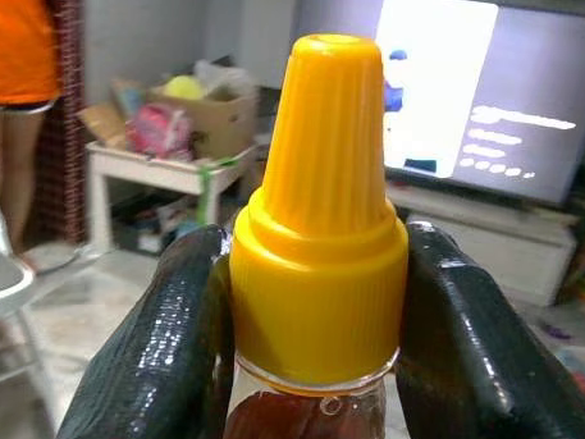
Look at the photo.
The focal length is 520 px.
Prompt: Along the viewing direction, how far away is the spot at pixel (138,315)? Round it.
Response: The depth is 7 cm.

Prompt: Along the viewing direction, how far away is the spot at pixel (101,361)? Round it.
Response: The depth is 6 cm.

Prompt: Along the viewing direction, how far away is the spot at pixel (348,433)? Round it.
Response: The depth is 9 cm.

Prompt: Along the viewing direction, how far away is the spot at pixel (435,307)? Round it.
Response: The depth is 8 cm.

